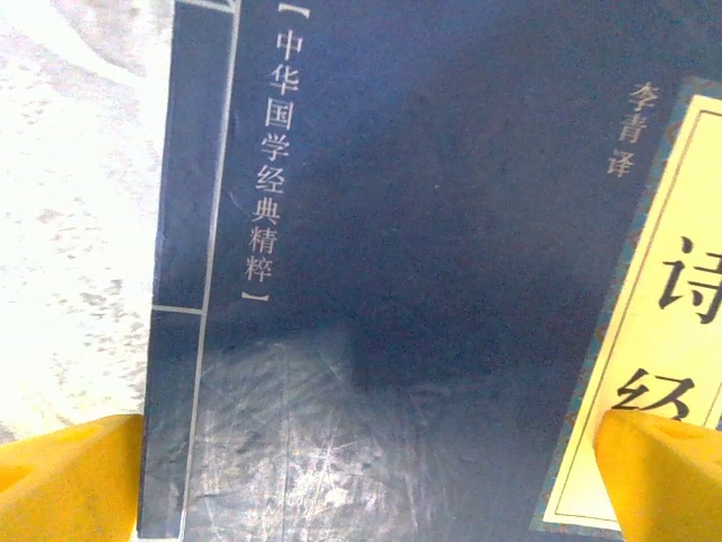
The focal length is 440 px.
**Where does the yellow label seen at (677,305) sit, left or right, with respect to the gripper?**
Right.

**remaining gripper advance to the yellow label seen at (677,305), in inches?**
About 0.3 inches.

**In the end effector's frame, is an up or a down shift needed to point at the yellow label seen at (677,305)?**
Up.

